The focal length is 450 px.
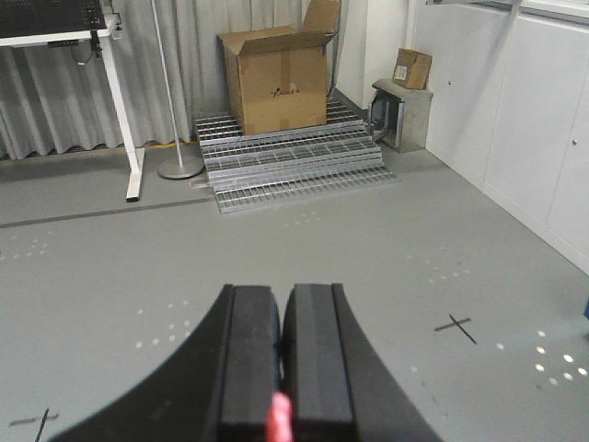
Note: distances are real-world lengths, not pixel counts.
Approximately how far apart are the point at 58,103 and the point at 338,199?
1.729 metres

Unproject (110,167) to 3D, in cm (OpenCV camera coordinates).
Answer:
(-101.6, -19.5, 268.0)

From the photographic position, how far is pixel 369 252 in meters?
1.861

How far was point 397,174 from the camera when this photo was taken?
245.5cm

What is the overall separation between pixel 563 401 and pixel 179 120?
2.383 m

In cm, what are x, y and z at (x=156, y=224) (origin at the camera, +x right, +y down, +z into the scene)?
(-59.0, 11.1, 211.5)

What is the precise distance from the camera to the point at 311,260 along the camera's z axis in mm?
1833

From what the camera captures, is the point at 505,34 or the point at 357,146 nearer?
the point at 505,34

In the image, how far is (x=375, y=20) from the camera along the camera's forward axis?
9.220 feet

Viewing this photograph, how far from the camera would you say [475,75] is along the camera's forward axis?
2.176 meters

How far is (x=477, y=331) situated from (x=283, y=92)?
150.4 centimetres

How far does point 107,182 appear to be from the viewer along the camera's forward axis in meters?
2.511

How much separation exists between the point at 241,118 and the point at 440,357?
5.295 feet

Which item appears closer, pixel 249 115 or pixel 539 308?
pixel 539 308

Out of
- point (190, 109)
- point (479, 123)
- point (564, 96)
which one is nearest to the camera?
point (564, 96)

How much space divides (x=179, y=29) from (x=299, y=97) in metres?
0.841

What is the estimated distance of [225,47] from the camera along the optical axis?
2.611 m

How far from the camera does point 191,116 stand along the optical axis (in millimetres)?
2908

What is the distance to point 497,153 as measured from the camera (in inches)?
83.30

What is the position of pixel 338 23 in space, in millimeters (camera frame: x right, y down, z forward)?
(341, -1109, 2859)

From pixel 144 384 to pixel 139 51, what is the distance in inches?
111.01

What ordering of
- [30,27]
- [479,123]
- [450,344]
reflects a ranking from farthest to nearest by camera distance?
[479,123]
[30,27]
[450,344]
